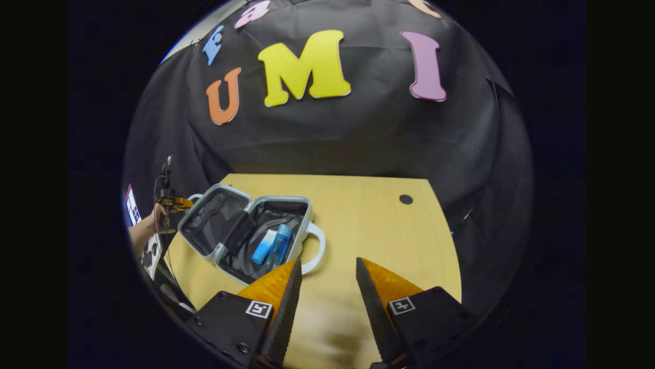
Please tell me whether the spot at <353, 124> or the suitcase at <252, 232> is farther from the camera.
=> spot at <353, 124>
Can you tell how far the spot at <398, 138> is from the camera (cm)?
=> 65.8
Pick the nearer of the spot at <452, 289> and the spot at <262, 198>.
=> spot at <452, 289>
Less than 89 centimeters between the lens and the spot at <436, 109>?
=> Yes
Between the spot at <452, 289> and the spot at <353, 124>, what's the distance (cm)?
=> 71.0
